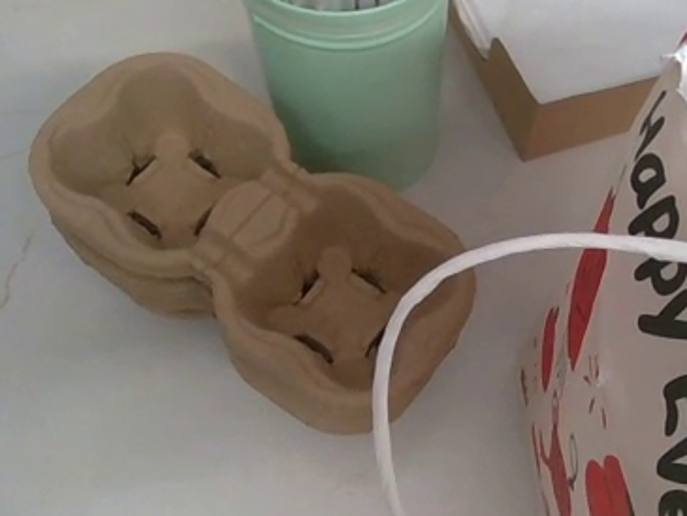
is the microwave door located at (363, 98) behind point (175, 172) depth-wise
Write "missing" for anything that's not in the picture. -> missing
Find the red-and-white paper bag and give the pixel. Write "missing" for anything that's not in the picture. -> (640, 473)
